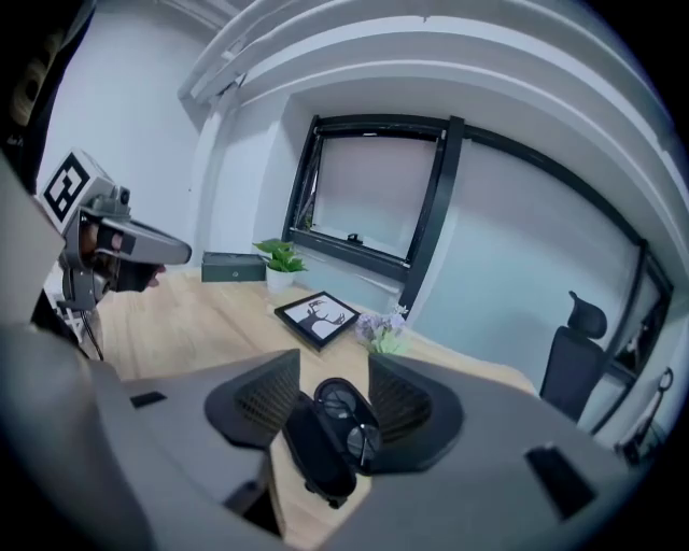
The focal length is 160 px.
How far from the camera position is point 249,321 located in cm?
39.2

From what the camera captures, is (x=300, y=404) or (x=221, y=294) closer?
(x=300, y=404)

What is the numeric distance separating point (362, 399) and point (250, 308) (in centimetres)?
38.7

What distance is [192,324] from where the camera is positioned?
30.3 cm

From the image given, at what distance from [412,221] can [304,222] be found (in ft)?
2.498

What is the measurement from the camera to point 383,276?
3.045ft

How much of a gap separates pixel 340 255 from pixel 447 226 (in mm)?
633

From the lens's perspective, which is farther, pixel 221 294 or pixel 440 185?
pixel 440 185

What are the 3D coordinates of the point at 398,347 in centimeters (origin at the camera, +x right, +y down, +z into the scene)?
(15.2, 18.0, 37.3)

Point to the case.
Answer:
[307,453]

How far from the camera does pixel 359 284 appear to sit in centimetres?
101.5

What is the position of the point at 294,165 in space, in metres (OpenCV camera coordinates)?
(-0.295, -0.747, 0.961)

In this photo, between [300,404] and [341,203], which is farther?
[341,203]

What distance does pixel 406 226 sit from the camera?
933mm

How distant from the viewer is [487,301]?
2.325 ft

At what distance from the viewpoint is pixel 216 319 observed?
13.92 inches

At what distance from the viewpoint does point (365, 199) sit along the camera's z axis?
100.7 cm

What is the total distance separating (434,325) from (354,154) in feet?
3.983
